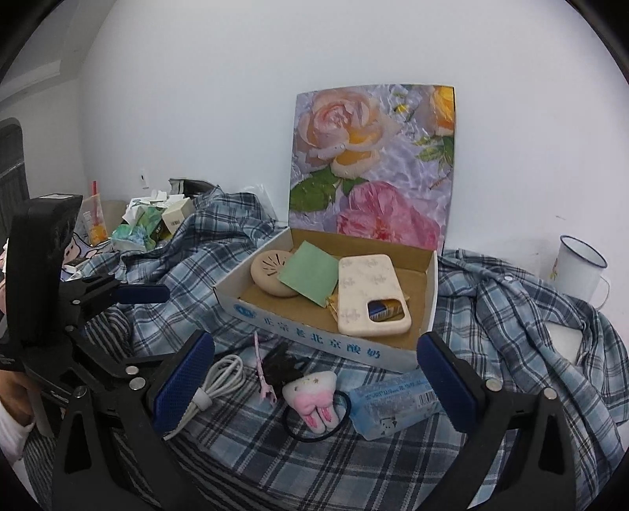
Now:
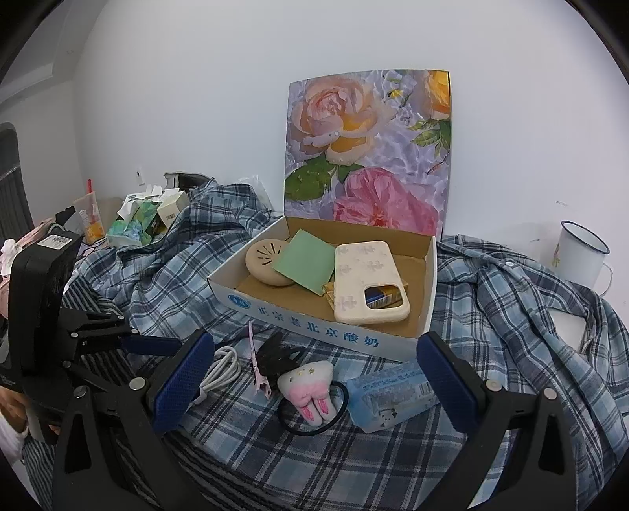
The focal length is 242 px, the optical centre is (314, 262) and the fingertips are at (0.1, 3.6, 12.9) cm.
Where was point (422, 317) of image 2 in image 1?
[422, 329]
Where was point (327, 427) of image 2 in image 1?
[330, 434]
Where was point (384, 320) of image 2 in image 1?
[386, 332]
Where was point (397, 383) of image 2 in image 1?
[398, 393]
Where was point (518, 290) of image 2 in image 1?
[516, 304]
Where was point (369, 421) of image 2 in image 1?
[371, 429]
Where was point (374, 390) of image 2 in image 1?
[376, 399]
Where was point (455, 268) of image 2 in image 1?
[455, 282]
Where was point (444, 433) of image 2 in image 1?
[442, 441]
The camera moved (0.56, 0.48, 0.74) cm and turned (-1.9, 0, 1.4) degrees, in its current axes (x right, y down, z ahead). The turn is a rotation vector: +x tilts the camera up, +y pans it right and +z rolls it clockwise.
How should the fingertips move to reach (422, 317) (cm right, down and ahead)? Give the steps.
In image 1: (422, 329)
Lens distortion: too large to triangulate
Depth by eye ≈ 21.9 cm
Right of the camera ≈ 10.7 cm
Down from the camera ≈ 5.4 cm
From the fingertips = (right, down, depth) - fingertips = (10.7, 5.4, 21.9) - (0.1, 3.6, 12.9) = (10.6, 1.8, 9.0) cm
Is that point where the fingertips would close? no
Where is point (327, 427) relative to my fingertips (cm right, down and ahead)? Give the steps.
In image 1: (330, 434)
Lens distortion: too large to triangulate
Depth by eye ≈ 13.6 cm
Right of the camera ≈ 0.9 cm
Down from the camera ≈ 11.1 cm
From the fingertips = (right, down, depth) - fingertips = (0.9, 11.1, 13.6) - (0.1, 3.6, 12.9) = (0.8, 7.5, 0.7) cm
Is that point where the fingertips would close? no
